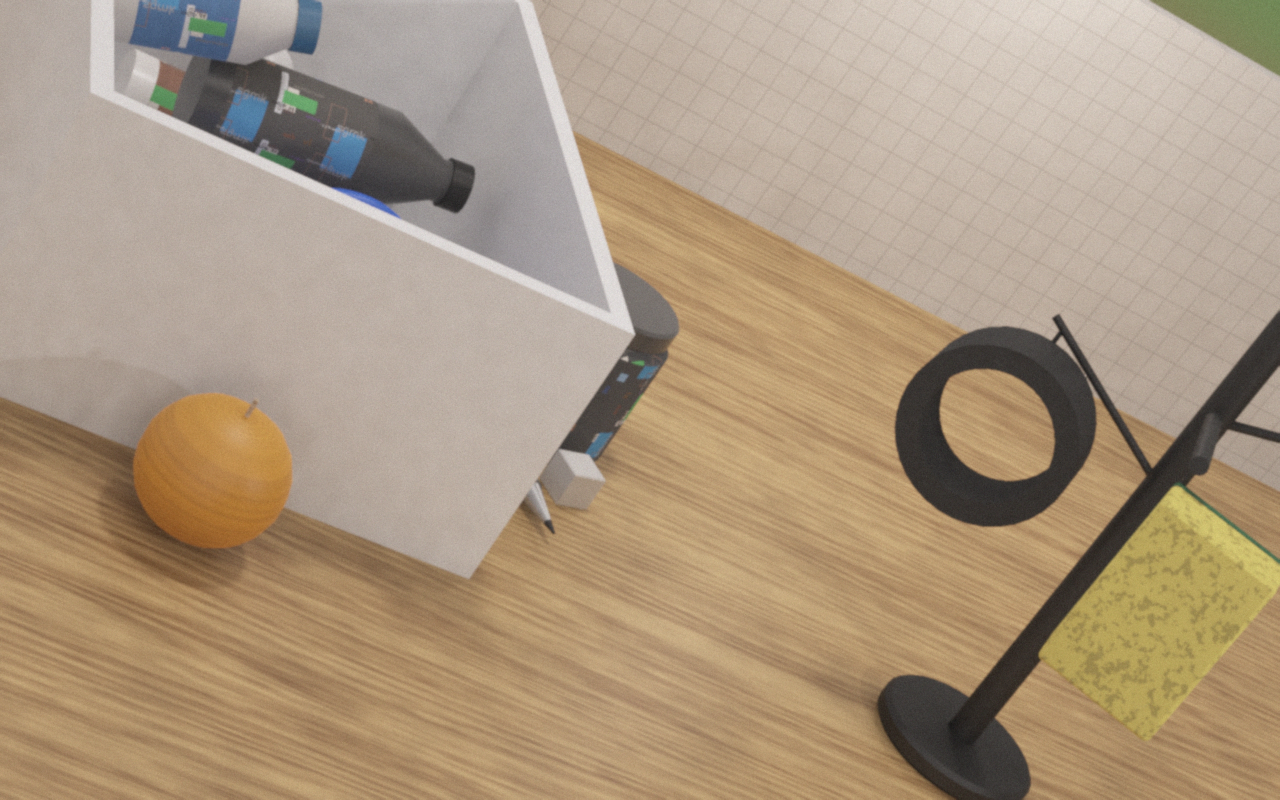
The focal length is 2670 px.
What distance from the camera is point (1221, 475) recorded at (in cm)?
224.4

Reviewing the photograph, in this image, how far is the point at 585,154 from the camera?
2023 millimetres

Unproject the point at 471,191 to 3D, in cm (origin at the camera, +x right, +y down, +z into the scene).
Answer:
(-10.2, -12.6, 161.1)

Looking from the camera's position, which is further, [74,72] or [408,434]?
[408,434]

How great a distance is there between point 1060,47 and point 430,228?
2.069 feet

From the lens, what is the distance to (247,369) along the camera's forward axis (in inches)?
52.24

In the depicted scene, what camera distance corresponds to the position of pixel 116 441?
133.7 cm

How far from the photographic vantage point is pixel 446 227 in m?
1.626

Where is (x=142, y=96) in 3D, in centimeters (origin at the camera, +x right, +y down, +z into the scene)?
(-29.4, -17.9, 157.7)

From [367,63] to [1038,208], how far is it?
670mm

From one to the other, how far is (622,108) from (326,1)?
438 mm

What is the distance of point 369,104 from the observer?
59.58 inches

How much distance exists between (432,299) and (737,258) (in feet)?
2.383

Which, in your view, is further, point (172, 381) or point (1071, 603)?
point (1071, 603)

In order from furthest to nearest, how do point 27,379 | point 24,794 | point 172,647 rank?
1. point 27,379
2. point 172,647
3. point 24,794

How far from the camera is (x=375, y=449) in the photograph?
53.76 inches

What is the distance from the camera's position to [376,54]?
1.671 meters
